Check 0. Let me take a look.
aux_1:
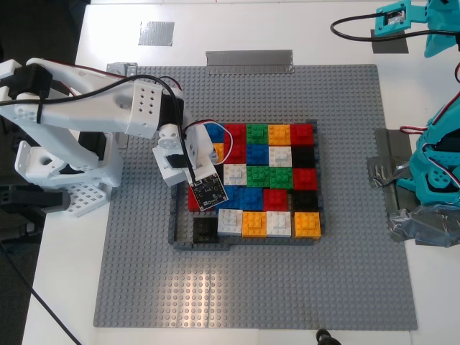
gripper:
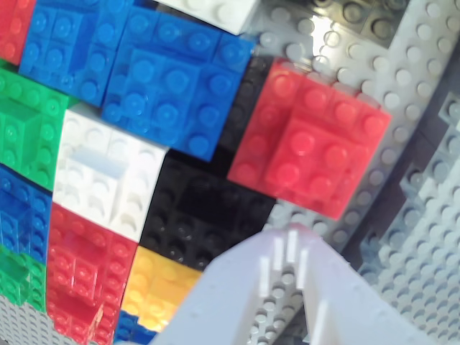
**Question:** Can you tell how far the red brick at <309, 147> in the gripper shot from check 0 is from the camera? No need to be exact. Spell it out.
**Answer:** eight centimetres

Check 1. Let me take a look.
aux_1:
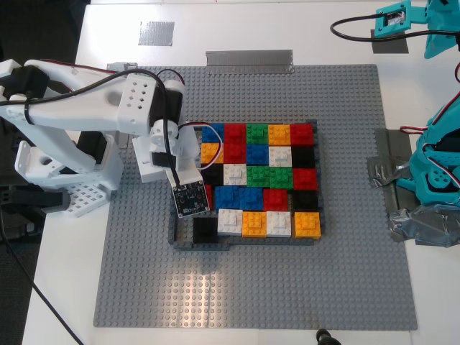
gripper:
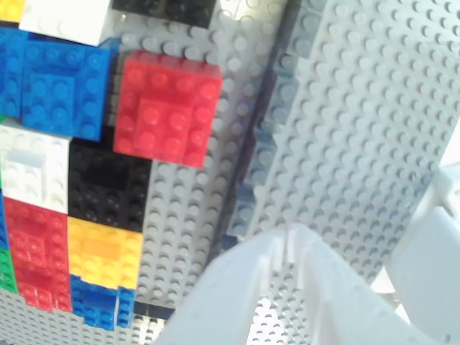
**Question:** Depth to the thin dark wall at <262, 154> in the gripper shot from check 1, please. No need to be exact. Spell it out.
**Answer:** fourteen centimetres

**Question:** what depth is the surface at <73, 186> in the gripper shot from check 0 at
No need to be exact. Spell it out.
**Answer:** nine centimetres

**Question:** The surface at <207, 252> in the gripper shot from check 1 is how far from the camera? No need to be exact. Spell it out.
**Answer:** eighteen centimetres

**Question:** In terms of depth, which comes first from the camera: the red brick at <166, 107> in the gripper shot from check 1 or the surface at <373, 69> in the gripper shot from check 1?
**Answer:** the red brick at <166, 107> in the gripper shot from check 1

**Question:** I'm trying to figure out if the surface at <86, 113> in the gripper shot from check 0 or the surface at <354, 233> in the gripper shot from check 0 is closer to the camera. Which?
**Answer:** the surface at <86, 113> in the gripper shot from check 0

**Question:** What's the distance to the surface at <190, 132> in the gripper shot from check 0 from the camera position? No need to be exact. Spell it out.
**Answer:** ten centimetres

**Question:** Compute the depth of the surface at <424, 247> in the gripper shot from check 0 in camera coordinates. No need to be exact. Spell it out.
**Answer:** thirteen centimetres

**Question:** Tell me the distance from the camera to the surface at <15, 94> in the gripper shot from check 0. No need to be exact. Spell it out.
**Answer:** ten centimetres

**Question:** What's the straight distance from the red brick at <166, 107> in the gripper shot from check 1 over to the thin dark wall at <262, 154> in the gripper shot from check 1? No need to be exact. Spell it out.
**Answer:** four centimetres

